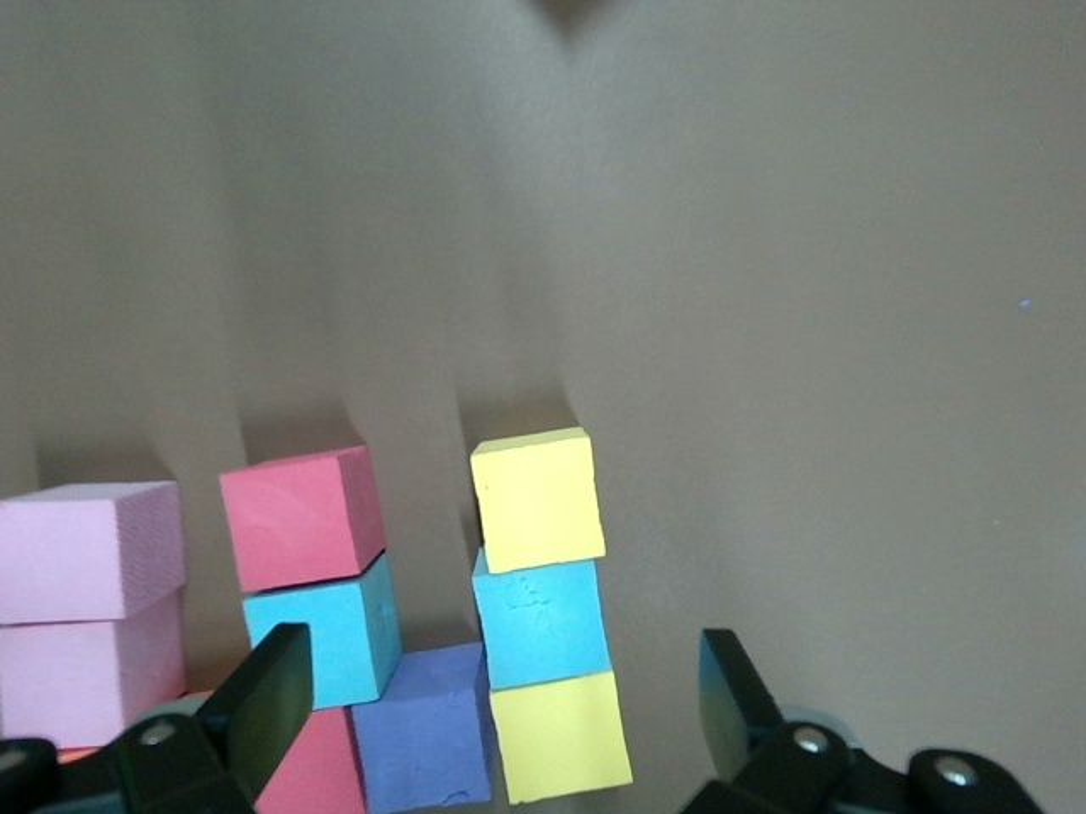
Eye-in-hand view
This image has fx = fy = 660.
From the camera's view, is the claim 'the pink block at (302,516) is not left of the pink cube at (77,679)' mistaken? No
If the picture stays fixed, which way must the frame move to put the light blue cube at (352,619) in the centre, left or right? Left
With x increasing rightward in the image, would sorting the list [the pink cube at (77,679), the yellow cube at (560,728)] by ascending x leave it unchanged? Yes
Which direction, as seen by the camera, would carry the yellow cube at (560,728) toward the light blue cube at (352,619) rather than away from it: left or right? Left
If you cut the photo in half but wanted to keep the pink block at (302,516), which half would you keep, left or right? Left
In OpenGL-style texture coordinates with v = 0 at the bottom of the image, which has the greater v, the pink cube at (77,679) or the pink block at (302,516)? The pink block
